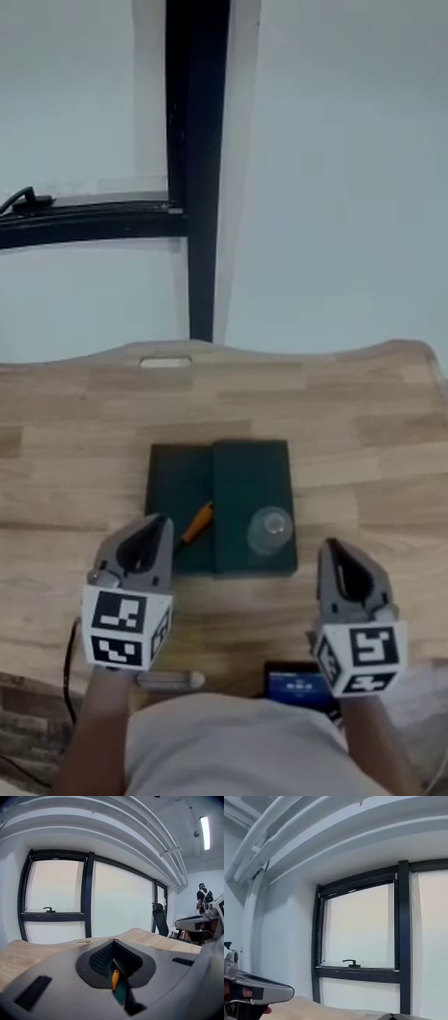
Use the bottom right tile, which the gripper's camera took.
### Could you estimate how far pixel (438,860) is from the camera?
about 31.3 in

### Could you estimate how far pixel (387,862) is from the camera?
about 39.8 in

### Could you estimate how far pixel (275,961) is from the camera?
about 49.3 in

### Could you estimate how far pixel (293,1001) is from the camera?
about 31.0 in

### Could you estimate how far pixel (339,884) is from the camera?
about 52.2 in

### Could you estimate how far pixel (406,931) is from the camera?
about 29.5 in

